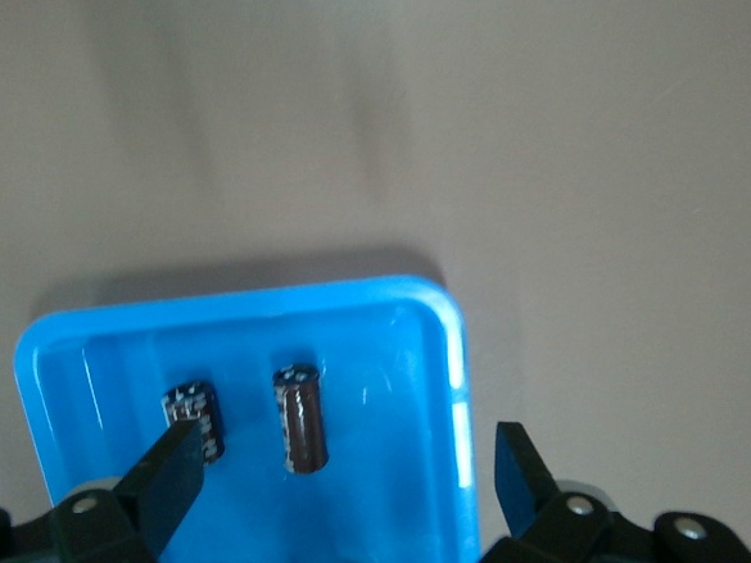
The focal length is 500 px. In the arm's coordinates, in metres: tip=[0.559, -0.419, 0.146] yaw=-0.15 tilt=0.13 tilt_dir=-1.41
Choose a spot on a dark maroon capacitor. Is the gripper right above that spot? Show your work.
Dark maroon capacitor: pixel (297, 380)
Where the gripper would land: (354, 308)
Offset right in the image ≈ -0.035 m
Offset up in the image ≈ -0.037 m
Image right, in the arm's axes = (cos(yaw), sin(yaw)) = (cos(-0.15), sin(-0.15)) = (0.989, -0.149)
Image up, in the arm's axes = (-sin(yaw), cos(yaw)) = (0.149, 0.989)
Move = offset right × image right + offset up × image up = -0.035 × (0.989, -0.149) + (-0.037) × (0.149, 0.989) = (-0.040, -0.031) m
Target = tip + move = (0.559, -0.419) + (-0.040, -0.031) = (0.519, -0.450) m
Length of the move = √((-0.040)² + (-0.031)²) = 0.051 m
Lined up (within 0.02 m)? 0.051 ≥ 0.02, so no
